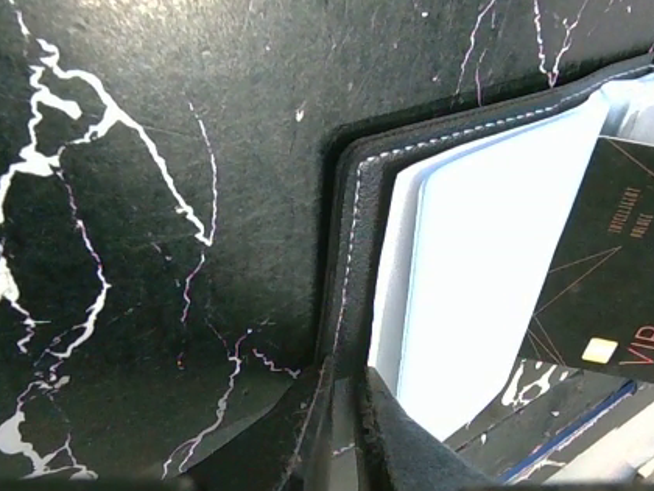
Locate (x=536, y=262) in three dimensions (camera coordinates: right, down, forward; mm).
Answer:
(56, 5, 161)

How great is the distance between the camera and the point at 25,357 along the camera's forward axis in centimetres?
9.7

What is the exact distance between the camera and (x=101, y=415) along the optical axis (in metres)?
0.114

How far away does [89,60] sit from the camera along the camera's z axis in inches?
3.12

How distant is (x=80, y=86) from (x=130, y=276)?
3.2 centimetres

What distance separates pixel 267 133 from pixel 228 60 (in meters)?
0.015

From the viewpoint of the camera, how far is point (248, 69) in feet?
0.307

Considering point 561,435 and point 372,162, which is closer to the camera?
point 372,162

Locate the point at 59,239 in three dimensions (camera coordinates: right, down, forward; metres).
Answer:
(-0.039, -0.001, 0.090)

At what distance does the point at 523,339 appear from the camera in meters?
0.195

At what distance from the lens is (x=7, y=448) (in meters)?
0.104

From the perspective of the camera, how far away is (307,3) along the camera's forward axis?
93 mm

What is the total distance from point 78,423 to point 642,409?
17.77 inches

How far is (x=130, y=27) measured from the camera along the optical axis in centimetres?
8.0

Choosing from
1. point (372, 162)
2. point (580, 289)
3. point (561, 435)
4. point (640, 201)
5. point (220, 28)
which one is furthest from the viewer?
point (561, 435)

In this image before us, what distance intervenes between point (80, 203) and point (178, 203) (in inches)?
0.60

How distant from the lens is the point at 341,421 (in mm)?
168

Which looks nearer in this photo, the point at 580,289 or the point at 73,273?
the point at 73,273

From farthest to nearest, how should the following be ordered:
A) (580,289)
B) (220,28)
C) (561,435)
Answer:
(561,435)
(580,289)
(220,28)

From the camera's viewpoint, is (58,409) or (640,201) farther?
(640,201)

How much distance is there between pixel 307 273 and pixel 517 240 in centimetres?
5.5

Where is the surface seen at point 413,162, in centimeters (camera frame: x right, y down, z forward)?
(1.6, -1.5, 11.7)

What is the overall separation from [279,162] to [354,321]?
0.044 meters
